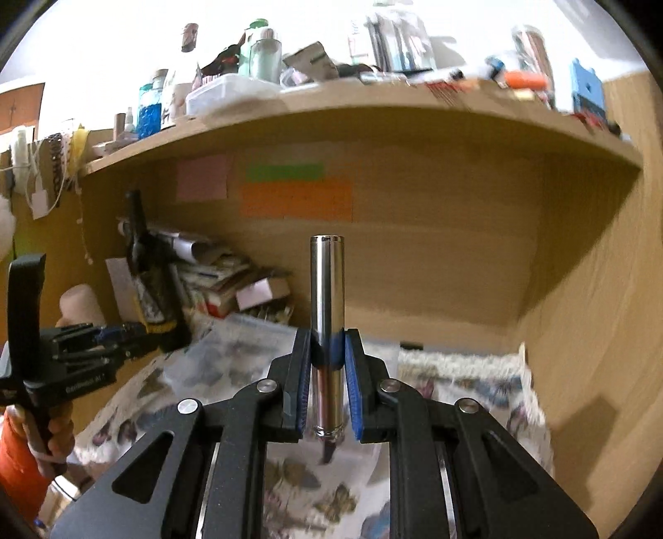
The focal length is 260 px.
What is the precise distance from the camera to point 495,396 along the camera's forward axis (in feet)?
0.92

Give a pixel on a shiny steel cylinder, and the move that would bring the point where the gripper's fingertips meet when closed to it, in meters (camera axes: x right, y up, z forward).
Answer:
(326, 287), offset (-0.001, 0.031, -0.017)

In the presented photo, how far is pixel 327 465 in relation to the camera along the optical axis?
224 mm

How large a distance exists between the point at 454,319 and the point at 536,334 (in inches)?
6.03

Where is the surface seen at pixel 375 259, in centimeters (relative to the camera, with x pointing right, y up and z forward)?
(8.1, 2.4, 40.8)

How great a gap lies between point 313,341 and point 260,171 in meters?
0.37

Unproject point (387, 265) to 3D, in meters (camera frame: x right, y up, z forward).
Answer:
(0.101, 0.014, 0.405)

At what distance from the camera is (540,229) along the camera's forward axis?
290 mm

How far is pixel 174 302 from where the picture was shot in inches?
15.28

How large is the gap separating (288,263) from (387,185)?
0.22 meters

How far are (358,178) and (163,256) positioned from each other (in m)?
0.34

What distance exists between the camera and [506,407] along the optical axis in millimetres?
257

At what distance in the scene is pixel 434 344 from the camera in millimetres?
428

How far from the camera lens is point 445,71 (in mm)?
137

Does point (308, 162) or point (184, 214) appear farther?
point (184, 214)

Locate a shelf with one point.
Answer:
(373,121)

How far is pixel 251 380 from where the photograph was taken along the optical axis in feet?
1.13

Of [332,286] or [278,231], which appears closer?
[332,286]

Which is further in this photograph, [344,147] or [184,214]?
[184,214]
